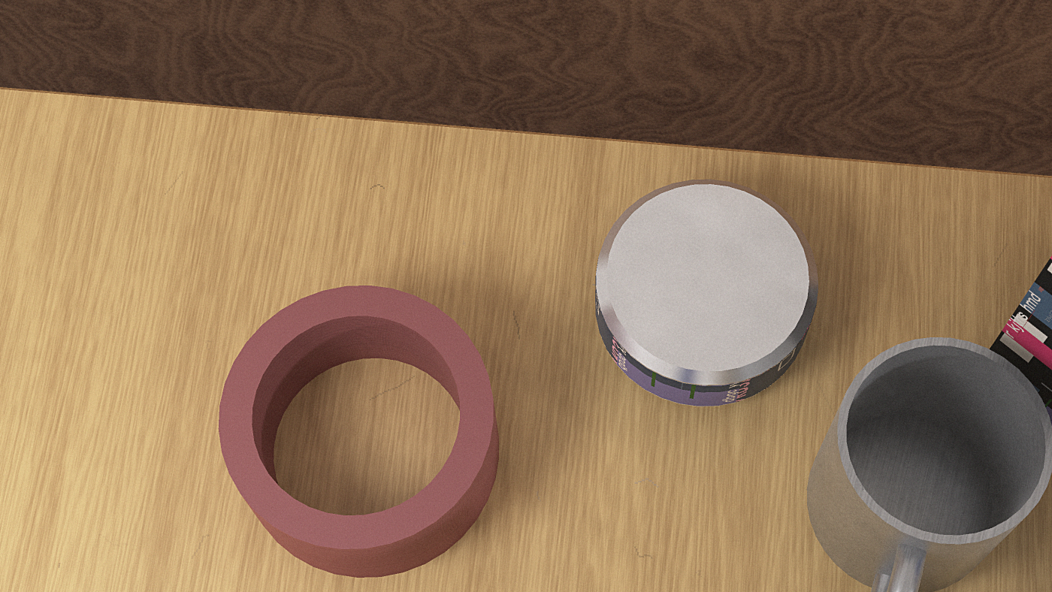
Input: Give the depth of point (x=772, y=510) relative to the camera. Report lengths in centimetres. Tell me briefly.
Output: 66 centimeters.
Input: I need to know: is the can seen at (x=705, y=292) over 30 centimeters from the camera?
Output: Yes.
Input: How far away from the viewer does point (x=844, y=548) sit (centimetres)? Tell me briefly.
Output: Around 63 centimeters.
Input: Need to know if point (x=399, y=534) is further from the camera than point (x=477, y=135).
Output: No.
